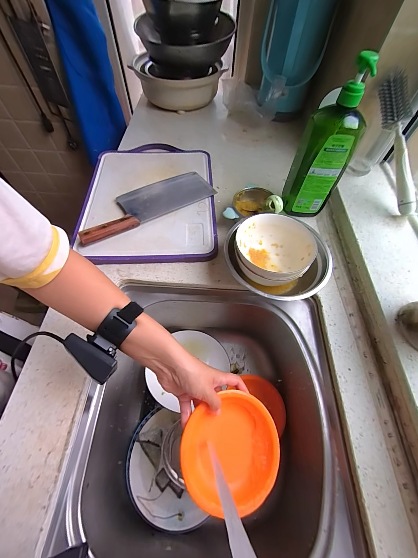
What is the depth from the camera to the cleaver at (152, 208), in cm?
54.0
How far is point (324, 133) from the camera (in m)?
0.42
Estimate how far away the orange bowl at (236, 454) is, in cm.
34.0
